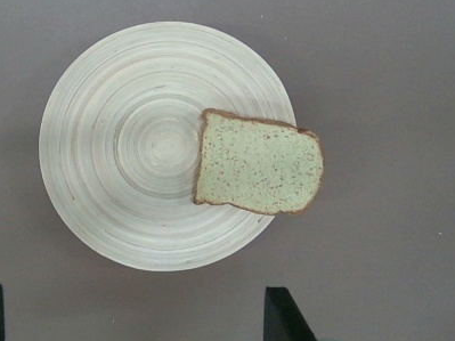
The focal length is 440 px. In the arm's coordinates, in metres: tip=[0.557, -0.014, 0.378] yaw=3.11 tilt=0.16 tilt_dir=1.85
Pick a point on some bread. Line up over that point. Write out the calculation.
Bread: pixel (260, 165)
Spot straight below the gripper: (140, 107)
Gap right in the picture ~ 0.136 m
Gap up in the picture ~ -0.065 m
Picture right, in the arm's axes = (cos(yaw), sin(yaw)) = (cos(3.11), sin(3.11)) = (-1.000, 0.032)
Picture up, in the arm's axes = (-sin(yaw), cos(yaw)) = (-0.032, -1.000)
Move = gap right * picture right + gap up * picture up = 0.136 * (-1.000, 0.032) + (-0.065) * (-0.032, -1.000) = (-0.134, 0.069) m
Target = tip + move = (0.557, -0.014) + (-0.134, 0.069) = (0.423, 0.055) m
Length of the move = sqrt((-0.134)**2 + 0.069**2) = 0.151 m
Lined up before the move (within 0.02 m)? 0.151 >= 0.02, so no
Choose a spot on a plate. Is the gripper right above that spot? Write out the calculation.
Plate: pixel (121, 120)
Spot straight below the gripper: (140, 107)
Gap right in the picture ~ -0.024 m
Gap up in the picture ~ -0.015 m
Picture right, in the arm's axes = (cos(yaw), sin(yaw)) = (cos(3.11), sin(3.11)) = (-1.000, 0.032)
Picture up, in the arm's axes = (-sin(yaw), cos(yaw)) = (-0.032, -1.000)
Move = gap right * picture right + gap up * picture up = -0.024 * (-1.000, 0.032) + (-0.015) * (-0.032, -1.000) = (0.024, 0.014) m
Target = tip + move = (0.557, -0.014) + (0.024, 0.014) = (0.581, 0.000) m
Length of the move = sqrt(0.024**2 + 0.014**2) = 0.028 m
Lined up (within 0.02 m)? 0.028 >= 0.02, so no
